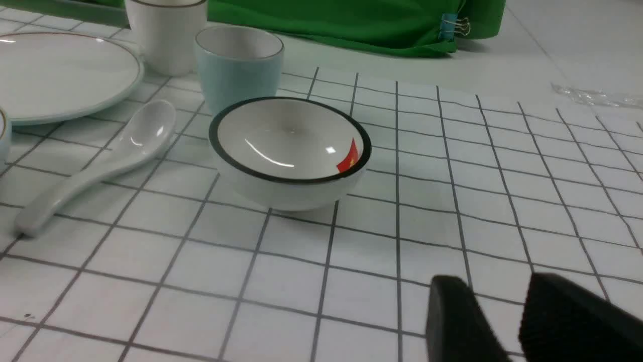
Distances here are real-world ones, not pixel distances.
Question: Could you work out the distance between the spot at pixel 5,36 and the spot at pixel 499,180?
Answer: roughly 500 mm

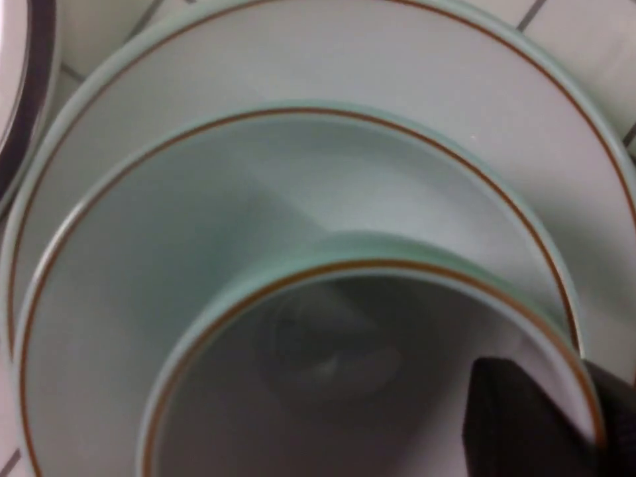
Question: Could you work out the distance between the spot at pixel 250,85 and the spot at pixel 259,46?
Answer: roughly 11 mm

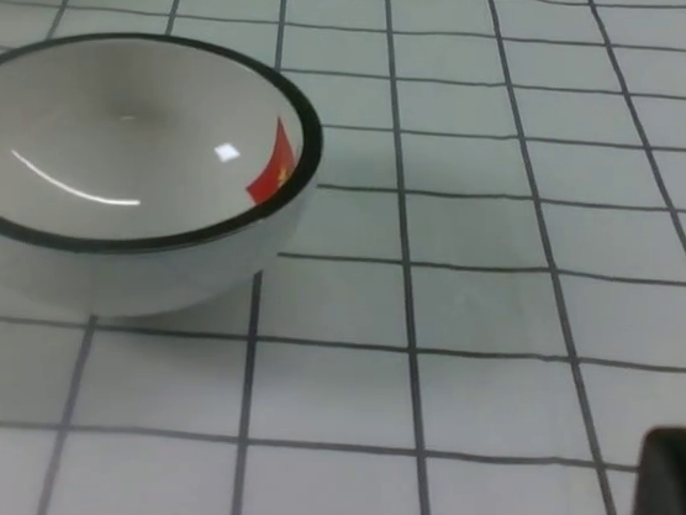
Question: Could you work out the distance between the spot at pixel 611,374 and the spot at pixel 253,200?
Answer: roughly 121 mm

